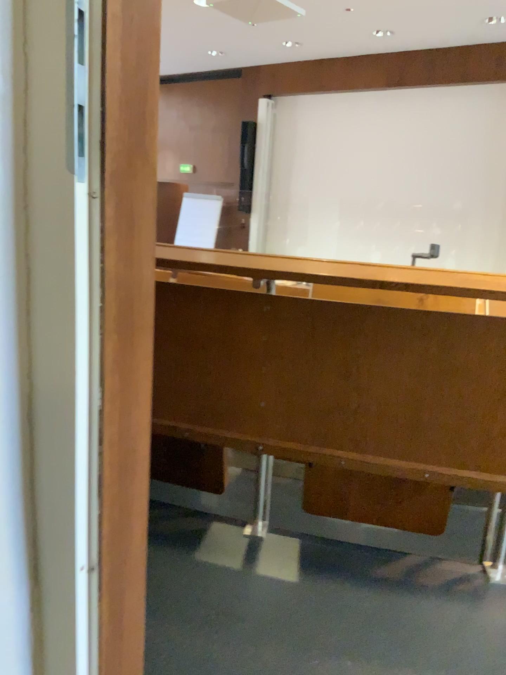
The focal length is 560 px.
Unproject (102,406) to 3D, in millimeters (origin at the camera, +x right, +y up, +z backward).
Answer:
(-152, -77, -574)

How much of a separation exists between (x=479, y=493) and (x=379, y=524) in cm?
66

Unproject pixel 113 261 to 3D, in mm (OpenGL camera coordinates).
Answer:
(-136, 68, -551)

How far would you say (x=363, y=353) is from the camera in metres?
1.40

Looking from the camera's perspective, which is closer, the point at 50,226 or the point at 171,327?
the point at 50,226

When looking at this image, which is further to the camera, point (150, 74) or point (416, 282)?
point (416, 282)

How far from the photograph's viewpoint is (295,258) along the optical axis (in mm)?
1318

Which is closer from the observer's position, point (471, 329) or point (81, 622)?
point (81, 622)

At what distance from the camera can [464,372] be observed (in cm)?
136

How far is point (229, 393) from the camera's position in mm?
1527

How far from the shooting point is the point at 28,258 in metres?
0.52

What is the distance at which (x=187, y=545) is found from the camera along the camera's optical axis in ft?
4.92

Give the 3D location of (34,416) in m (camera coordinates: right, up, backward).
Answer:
(-0.21, -0.08, -0.55)

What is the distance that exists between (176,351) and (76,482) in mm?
977

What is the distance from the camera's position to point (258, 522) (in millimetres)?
1624

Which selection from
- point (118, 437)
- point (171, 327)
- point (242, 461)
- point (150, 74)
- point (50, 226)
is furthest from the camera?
point (242, 461)

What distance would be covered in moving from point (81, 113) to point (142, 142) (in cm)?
8

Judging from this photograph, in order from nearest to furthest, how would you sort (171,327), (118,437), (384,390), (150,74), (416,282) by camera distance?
(150,74) → (118,437) → (416,282) → (384,390) → (171,327)

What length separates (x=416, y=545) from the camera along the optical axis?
1979mm

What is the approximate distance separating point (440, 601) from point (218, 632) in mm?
549

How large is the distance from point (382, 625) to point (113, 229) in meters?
1.14

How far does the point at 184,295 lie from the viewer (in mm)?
1473

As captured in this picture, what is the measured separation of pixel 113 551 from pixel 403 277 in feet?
2.70
